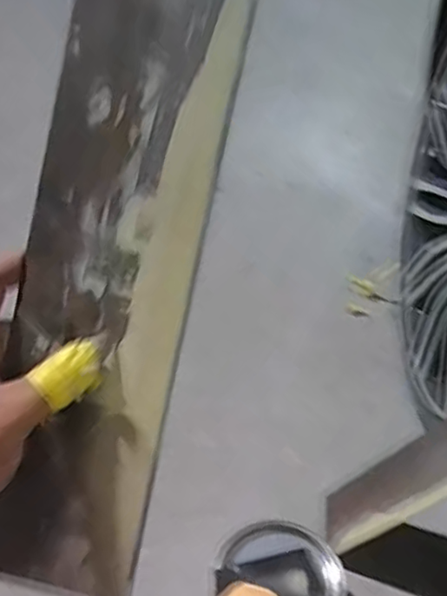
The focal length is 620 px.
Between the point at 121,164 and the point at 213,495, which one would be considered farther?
the point at 213,495

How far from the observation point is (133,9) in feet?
1.072

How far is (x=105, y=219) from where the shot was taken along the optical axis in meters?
0.319

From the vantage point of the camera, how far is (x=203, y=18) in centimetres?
32.7

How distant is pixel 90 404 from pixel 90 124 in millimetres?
141

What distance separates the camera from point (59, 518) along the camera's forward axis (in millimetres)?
316

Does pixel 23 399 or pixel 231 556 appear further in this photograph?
pixel 231 556

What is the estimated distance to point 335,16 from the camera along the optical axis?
2.074m

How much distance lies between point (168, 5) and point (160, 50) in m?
0.024

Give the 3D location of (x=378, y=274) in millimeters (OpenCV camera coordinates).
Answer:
(272, -38, 1125)

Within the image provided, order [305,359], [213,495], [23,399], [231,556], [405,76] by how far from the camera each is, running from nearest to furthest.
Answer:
[23,399] → [231,556] → [213,495] → [305,359] → [405,76]

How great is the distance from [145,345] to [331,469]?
67.8cm

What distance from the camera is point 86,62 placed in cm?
32.9

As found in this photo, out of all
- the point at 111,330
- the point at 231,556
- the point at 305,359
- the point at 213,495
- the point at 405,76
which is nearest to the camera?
the point at 111,330

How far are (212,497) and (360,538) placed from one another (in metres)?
0.210

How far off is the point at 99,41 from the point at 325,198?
1.057 metres

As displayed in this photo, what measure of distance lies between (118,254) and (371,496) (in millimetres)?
571

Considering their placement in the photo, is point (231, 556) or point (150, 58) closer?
point (150, 58)

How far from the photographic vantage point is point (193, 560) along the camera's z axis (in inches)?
30.93

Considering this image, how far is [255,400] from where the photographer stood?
93.6cm

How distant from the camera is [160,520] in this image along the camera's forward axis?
79.3cm

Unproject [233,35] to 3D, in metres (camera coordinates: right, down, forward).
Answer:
(0.005, -0.126, 0.322)

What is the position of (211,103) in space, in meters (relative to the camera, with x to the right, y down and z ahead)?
(-0.006, -0.093, 0.319)
